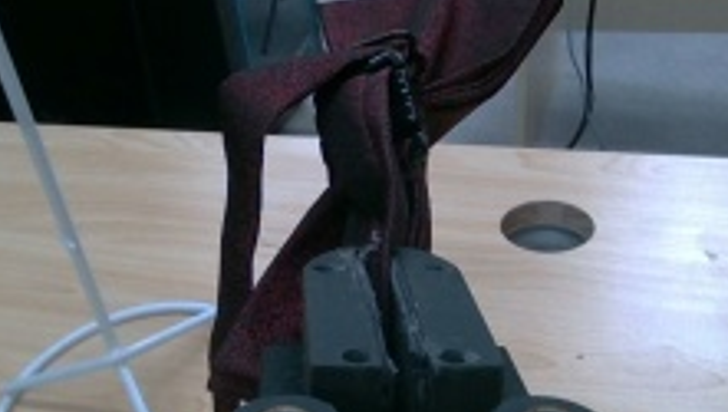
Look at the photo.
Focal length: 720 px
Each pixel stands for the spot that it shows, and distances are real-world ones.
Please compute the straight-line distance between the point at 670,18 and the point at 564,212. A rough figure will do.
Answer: about 115 cm
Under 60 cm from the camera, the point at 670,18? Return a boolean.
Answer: false
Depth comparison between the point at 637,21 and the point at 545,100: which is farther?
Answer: the point at 545,100
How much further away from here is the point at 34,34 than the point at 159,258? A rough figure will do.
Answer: about 91 cm
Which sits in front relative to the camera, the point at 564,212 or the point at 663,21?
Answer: the point at 564,212
